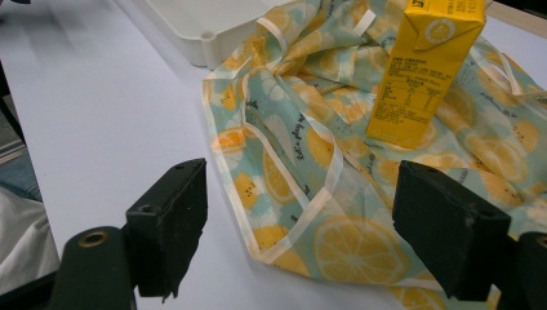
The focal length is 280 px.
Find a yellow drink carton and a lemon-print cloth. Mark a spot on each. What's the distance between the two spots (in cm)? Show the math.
Yellow drink carton: pixel (443, 22), depth ≈ 15.1 cm
Lemon-print cloth: pixel (308, 173), depth ≈ 16.6 cm
Offset in the image plane ≈ 11.0 cm
Depth offset = 16.6 - 15.1 = 1.5 cm
Distance = √(offset in the image plane² + depth offset²) = √(11.0² + 1.5²) = 11.1 cm
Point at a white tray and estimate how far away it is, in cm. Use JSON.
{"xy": [201, 38], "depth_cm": 27.3}
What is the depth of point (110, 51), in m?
0.332
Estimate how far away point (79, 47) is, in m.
0.339
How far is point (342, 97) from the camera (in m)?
0.262
